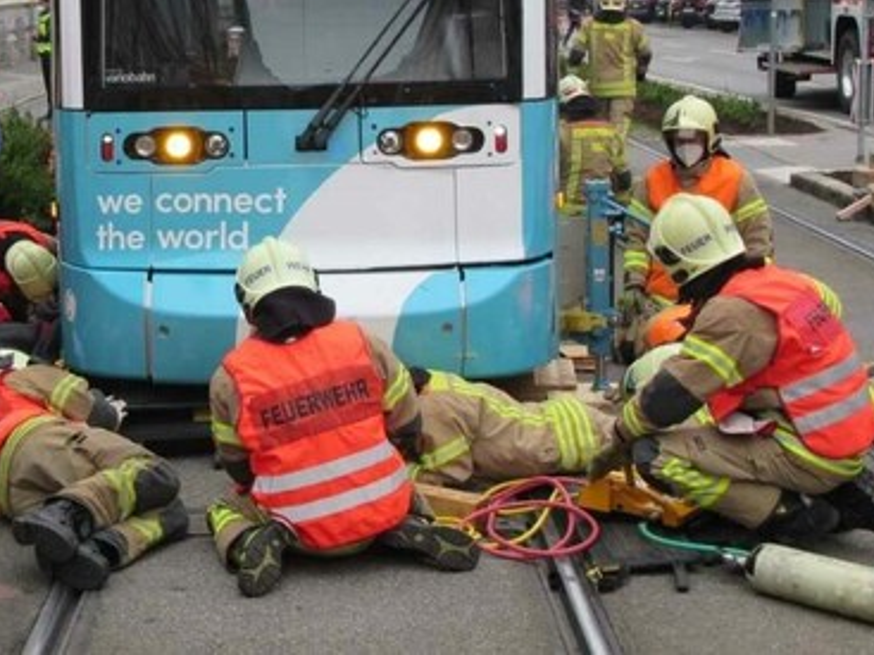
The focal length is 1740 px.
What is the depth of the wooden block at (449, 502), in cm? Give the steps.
Opposite edges: (414, 488), (483, 500)
Real span ≈ 23.7 cm
Span in pixels = √((483 - 414)² + (500 - 488)²) = 70 px
Distance from the camera = focal length · real span / span in pixels = 1740 · 23.7 / 70 = 589.1 cm
